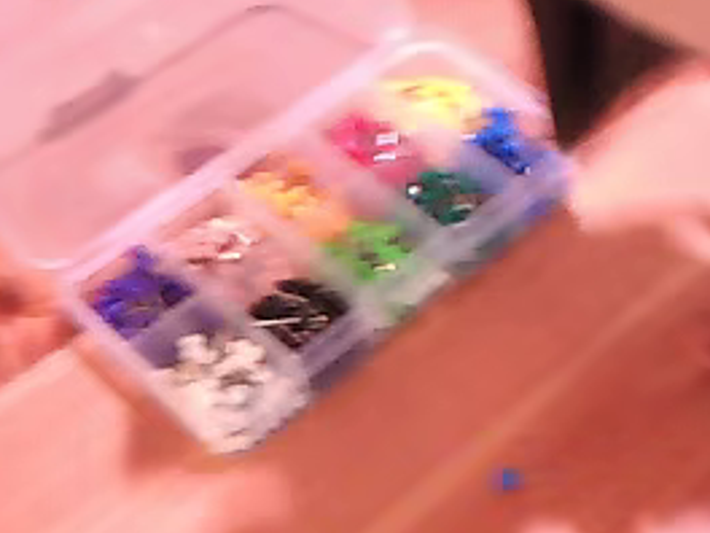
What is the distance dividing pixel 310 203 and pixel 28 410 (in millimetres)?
86

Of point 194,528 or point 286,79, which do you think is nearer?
point 194,528

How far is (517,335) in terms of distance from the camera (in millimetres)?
301

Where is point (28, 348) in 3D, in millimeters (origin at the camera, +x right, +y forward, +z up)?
(-81, 319, -21)

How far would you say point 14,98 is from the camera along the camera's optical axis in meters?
0.341

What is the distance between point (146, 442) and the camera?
0.296 metres

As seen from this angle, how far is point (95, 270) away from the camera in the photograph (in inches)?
12.51

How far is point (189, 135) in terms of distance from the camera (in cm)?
36.0

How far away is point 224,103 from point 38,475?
125mm

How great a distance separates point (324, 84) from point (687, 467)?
16.0 cm

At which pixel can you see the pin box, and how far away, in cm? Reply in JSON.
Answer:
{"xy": [316, 257], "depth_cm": 31.0}

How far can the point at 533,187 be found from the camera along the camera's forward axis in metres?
0.316

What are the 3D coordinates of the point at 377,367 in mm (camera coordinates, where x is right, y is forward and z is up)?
(5, 301, -25)

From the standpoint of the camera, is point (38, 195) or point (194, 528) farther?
point (38, 195)

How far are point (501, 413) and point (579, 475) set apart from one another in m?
0.025

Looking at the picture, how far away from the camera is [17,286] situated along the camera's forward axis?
33.2 centimetres

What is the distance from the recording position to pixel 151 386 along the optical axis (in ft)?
0.958

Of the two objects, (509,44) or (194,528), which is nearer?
(194,528)
